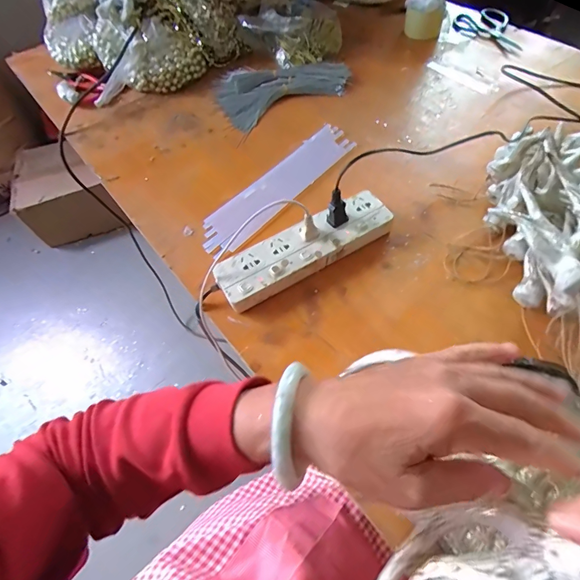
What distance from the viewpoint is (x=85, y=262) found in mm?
1448

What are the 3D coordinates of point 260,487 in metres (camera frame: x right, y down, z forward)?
(-0.039, 0.269, 0.542)

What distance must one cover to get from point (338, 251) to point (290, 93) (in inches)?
16.39

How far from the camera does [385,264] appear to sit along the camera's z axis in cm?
53.1

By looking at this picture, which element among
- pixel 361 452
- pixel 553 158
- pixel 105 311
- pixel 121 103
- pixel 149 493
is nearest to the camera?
pixel 361 452

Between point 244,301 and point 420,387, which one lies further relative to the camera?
point 244,301

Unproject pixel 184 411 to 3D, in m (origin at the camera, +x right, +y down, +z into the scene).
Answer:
(-0.066, 0.076, 0.249)

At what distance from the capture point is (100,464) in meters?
0.259

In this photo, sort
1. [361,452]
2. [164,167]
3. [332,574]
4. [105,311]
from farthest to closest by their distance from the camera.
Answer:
[105,311]
[164,167]
[332,574]
[361,452]

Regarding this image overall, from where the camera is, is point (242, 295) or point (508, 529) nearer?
point (508, 529)

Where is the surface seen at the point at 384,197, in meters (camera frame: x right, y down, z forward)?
(0.150, -0.146, 0.609)

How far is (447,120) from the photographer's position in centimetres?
69.5

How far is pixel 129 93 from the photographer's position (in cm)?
81.0

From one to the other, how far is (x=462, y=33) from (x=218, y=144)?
0.636 metres

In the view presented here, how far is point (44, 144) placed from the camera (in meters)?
1.407

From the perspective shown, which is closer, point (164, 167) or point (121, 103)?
point (164, 167)

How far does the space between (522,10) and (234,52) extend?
1846 millimetres

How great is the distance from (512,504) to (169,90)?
87.8cm

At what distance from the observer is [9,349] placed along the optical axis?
1.283 m

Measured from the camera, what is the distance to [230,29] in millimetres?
829

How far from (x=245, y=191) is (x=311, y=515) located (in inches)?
17.93

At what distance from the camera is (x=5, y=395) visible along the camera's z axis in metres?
1.213

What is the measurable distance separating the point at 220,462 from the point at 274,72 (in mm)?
783
